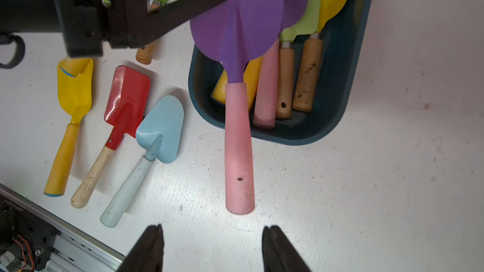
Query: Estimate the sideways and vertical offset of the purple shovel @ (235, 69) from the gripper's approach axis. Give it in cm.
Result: Move the gripper 1.3 cm right and 4.2 cm up.
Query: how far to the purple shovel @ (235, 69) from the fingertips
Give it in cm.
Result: Distance is 12.1 cm.
